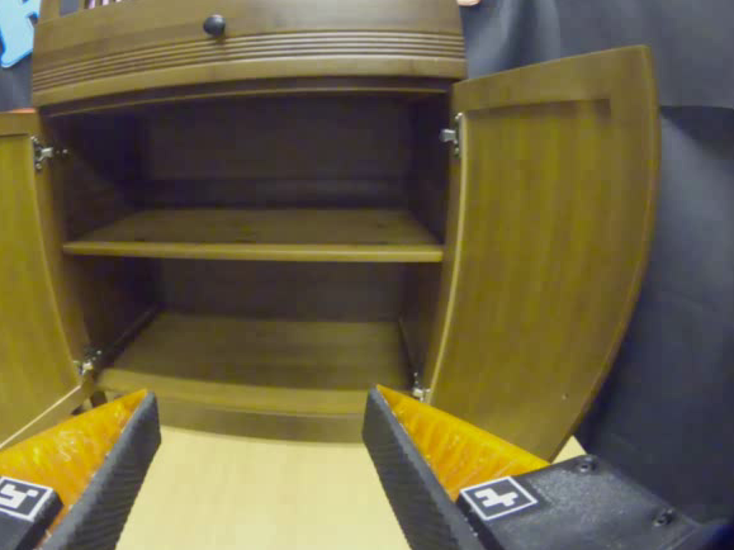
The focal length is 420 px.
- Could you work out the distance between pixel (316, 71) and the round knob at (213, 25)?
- I get 12.7 cm.
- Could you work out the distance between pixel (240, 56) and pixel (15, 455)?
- I get 43.2 cm.
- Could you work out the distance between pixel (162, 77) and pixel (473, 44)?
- I get 86.5 cm.
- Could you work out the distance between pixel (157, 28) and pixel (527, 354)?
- I get 52.0 cm.
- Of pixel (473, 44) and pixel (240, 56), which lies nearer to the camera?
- I'd say pixel (240, 56).
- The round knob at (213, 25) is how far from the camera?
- It's 32.8 cm away.
